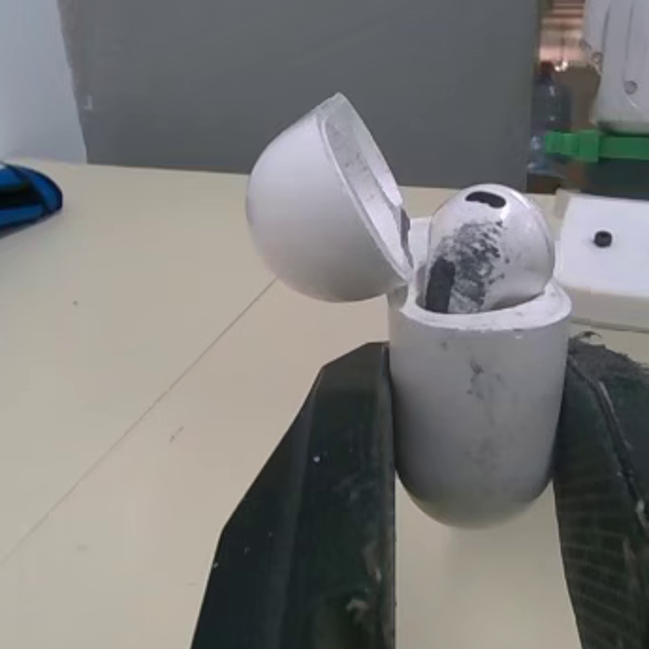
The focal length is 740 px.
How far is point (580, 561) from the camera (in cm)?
7.4
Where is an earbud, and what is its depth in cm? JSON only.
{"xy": [491, 254], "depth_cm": 7.8}
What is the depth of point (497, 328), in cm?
7.4
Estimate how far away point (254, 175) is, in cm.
8.1
